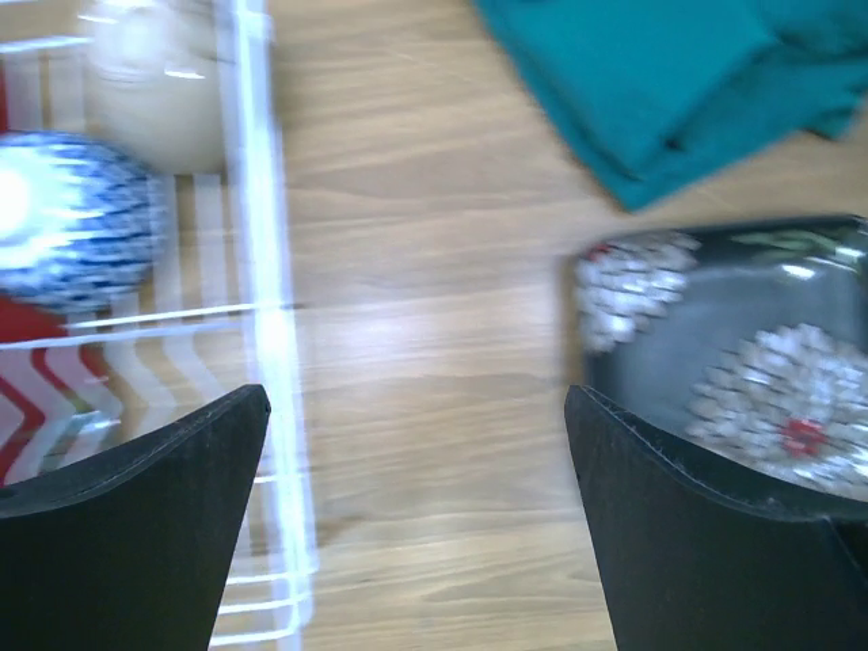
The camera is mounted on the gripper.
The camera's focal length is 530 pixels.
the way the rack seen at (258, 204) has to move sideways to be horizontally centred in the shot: right.
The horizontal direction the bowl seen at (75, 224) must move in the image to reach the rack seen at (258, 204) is right.
